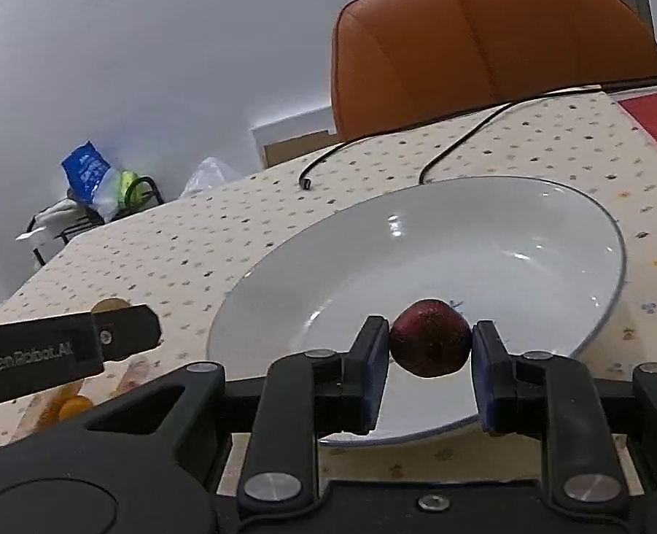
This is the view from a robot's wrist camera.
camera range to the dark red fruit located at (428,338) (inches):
5.0
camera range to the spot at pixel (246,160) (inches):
75.1
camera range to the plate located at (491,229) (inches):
11.8
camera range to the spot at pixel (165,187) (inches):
79.7
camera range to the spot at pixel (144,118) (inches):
74.7
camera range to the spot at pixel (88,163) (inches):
74.5
